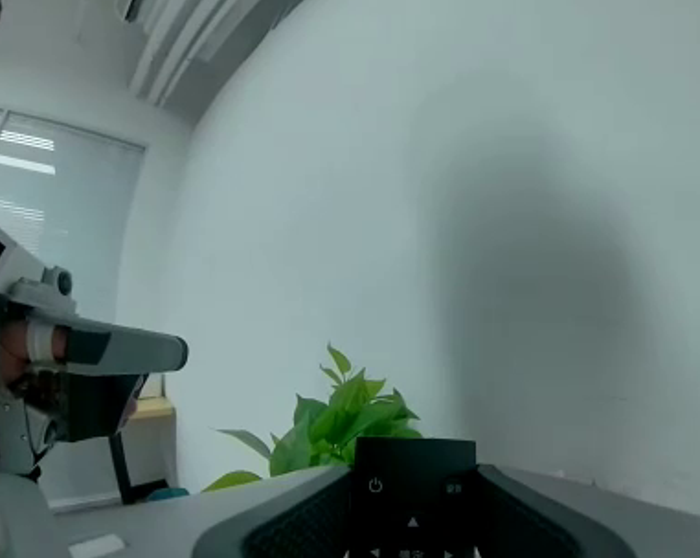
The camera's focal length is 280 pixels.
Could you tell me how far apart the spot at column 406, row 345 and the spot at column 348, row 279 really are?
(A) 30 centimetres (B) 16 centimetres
B

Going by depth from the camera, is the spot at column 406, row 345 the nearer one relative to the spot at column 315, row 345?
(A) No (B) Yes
B

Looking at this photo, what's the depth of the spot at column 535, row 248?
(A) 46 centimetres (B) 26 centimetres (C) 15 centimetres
B

